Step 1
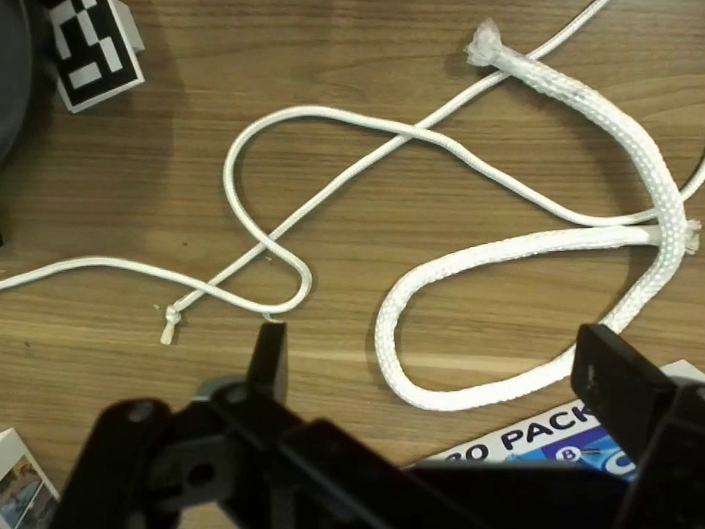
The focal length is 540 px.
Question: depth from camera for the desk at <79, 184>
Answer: 0.355 metres.

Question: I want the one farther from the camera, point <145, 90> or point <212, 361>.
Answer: Point <212, 361>.

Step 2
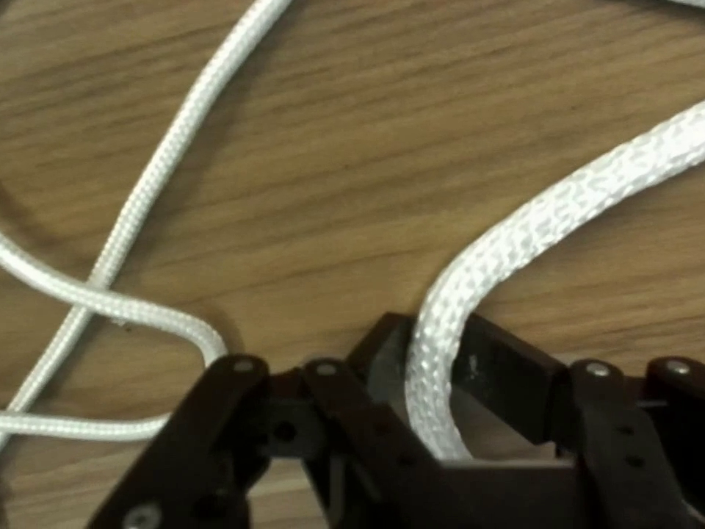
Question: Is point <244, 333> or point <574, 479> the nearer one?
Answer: Point <574, 479>.

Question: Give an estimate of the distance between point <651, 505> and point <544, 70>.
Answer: 0.109 metres.

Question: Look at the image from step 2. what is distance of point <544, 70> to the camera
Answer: 0.145 metres.

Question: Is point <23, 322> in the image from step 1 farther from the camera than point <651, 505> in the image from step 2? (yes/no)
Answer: Yes.

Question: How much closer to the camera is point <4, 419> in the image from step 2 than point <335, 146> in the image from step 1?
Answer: 0.187 metres.

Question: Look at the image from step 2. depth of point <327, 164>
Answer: 0.149 metres.

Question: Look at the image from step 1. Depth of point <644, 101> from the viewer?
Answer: 0.343 metres.

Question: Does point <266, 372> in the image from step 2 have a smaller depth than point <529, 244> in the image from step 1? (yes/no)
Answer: Yes.

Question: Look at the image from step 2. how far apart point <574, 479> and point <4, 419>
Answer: 0.162 metres.

